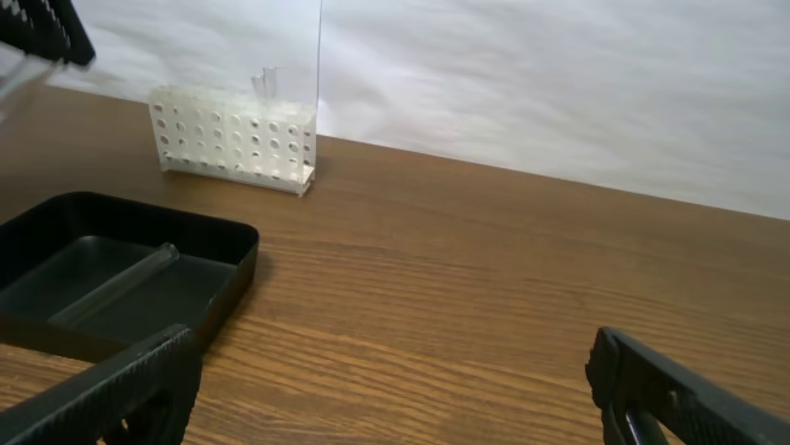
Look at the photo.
[request] What distance along the pointing axis separates the jaws from the rack located at <235, 140> in cm? A rough figure will do. Tell me briefly.
[reply] Around 38 cm to go.
[request] what's the side-to-side gap from the fingers to the rack located at <235, 140>
(Unit: cm) A rough figure will do. Tell me briefly.
[reply] That's 19 cm left.
